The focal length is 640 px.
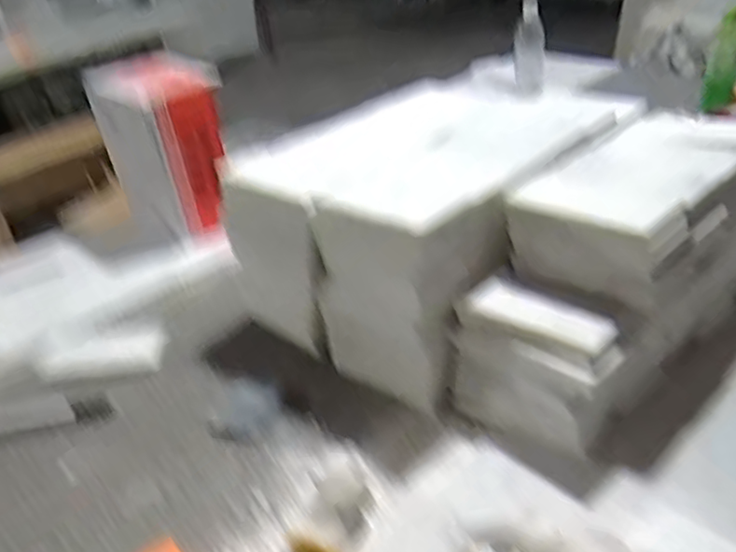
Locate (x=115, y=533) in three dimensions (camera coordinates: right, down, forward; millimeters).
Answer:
(-241, 246, 596)

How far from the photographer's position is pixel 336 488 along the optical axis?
56.1 cm

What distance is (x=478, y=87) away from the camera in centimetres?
181.2

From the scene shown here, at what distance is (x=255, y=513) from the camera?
0.598 meters

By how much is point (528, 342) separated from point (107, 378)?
0.522 m

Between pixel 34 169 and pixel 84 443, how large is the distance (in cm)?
197.0

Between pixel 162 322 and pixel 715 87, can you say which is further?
pixel 715 87

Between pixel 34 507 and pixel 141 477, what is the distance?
0.104 metres

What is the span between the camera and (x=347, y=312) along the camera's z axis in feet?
2.430

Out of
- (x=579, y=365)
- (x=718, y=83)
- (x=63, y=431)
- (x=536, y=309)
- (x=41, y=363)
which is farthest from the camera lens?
(x=718, y=83)

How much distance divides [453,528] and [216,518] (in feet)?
0.745

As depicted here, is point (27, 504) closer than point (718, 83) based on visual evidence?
Yes

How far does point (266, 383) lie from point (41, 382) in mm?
288

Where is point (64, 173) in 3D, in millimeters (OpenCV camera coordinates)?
(-1159, -386, 2499)

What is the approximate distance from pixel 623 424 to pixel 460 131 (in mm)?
538

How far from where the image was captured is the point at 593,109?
2.734 ft

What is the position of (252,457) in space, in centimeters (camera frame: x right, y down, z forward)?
(-12.1, 19.1, 66.0)

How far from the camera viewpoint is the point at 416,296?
2.023 ft

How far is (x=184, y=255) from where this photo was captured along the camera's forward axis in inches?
43.11

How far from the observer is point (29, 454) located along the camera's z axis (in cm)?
69.7

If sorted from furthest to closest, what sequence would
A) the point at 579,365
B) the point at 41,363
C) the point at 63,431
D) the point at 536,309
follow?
the point at 41,363
the point at 63,431
the point at 536,309
the point at 579,365

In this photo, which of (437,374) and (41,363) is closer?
(437,374)

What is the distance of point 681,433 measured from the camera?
2.046 feet
